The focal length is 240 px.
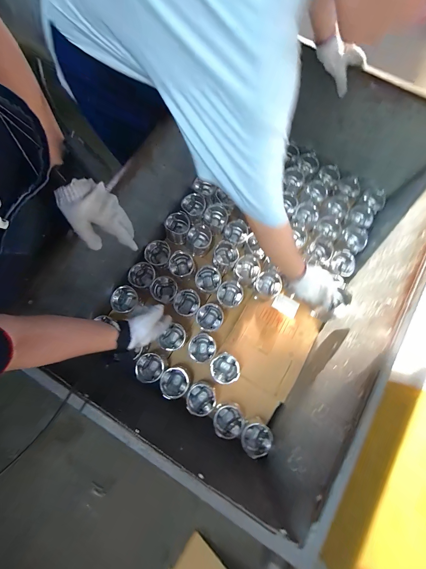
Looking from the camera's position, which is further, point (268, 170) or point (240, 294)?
point (240, 294)

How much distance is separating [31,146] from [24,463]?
113.1 cm

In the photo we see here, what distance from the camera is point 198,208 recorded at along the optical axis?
930mm

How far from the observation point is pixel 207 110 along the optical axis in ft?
1.237

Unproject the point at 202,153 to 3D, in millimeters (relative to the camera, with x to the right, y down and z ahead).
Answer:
(-19, -242, 436)

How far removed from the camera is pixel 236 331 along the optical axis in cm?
83.8

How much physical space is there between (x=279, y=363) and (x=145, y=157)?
2.444ft

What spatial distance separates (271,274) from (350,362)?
369mm

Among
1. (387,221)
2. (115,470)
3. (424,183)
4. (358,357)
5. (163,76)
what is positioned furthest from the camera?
(115,470)

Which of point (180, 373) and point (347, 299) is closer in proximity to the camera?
point (347, 299)

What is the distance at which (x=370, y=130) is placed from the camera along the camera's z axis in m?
0.767

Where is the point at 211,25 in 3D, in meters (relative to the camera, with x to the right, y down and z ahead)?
(-0.001, -0.332, 0.302)

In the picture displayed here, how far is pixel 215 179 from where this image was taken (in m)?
0.460

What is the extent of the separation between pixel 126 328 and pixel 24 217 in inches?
11.91

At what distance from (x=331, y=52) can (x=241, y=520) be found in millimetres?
1107

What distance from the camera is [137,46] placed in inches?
14.89

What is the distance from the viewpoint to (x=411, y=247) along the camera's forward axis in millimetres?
614

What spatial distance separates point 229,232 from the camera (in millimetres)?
891

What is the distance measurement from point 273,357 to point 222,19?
80.6cm

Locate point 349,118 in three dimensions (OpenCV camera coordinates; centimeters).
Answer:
(44.3, -54.1, 76.6)

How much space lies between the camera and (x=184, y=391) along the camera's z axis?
2.382 ft

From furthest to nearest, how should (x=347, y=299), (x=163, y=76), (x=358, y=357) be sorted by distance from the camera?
(x=347, y=299)
(x=358, y=357)
(x=163, y=76)

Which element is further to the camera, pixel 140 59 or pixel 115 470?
pixel 115 470
